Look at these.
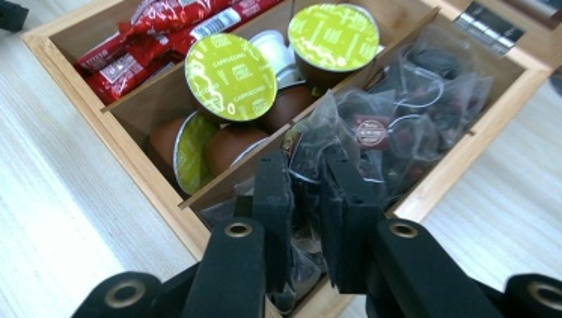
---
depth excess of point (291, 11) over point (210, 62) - 52 millimetres
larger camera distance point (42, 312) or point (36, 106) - Point (36, 106)
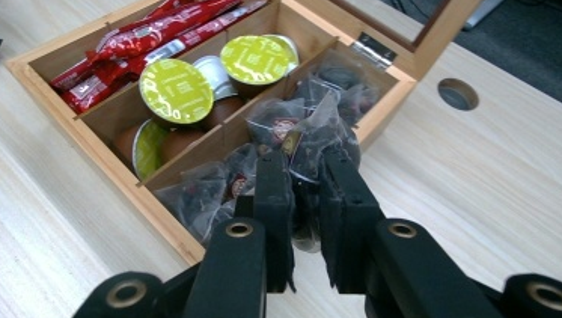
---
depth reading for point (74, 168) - 277 millimetres
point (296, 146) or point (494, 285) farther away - Point (494, 285)
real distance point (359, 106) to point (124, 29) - 200 millimetres
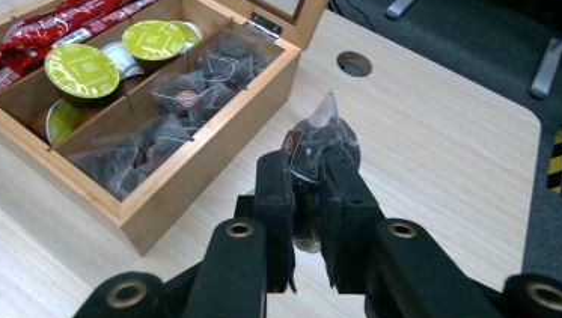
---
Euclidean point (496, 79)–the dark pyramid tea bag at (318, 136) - 1760 millimetres
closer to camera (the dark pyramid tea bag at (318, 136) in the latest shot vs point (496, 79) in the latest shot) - The dark pyramid tea bag at (318, 136) in the latest shot
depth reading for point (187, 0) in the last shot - 352 millimetres
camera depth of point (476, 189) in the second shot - 323 millimetres
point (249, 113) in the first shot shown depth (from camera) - 179 millimetres
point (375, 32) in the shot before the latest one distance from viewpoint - 286 millimetres
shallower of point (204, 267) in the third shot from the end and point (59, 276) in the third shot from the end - Point (204, 267) in the third shot from the end
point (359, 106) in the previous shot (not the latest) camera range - 277 millimetres
